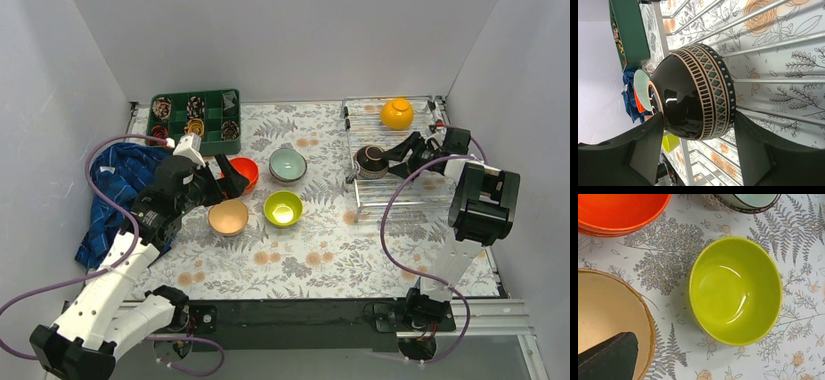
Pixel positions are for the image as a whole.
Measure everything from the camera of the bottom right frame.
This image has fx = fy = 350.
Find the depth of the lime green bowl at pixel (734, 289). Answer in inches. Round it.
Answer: 16 inches.
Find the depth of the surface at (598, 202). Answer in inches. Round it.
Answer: 12 inches.
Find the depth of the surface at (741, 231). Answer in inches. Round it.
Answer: 17 inches.
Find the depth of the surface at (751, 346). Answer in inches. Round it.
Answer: 16 inches.
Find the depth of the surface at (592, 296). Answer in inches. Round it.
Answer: 12 inches.
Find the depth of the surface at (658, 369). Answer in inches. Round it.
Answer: 14 inches.
